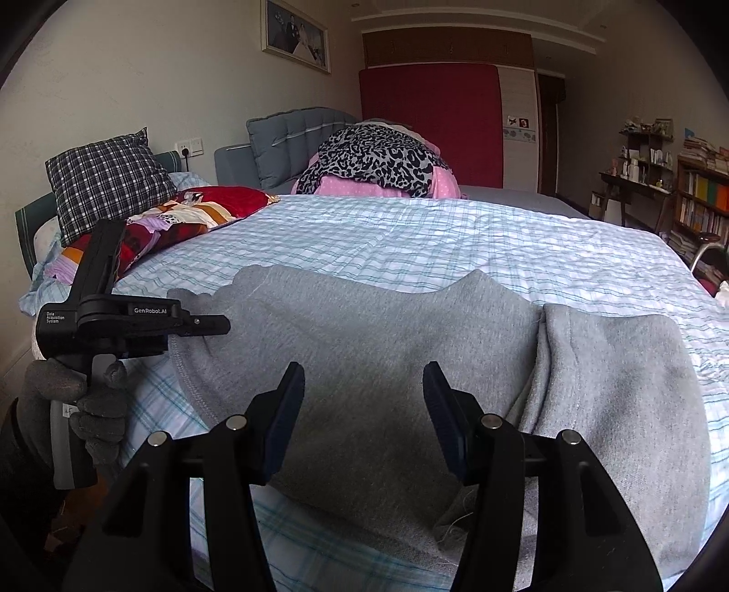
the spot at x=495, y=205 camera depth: 0.636 meters
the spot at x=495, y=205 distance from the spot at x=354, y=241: 0.399 meters
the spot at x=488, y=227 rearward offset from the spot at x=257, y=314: 0.311 meters
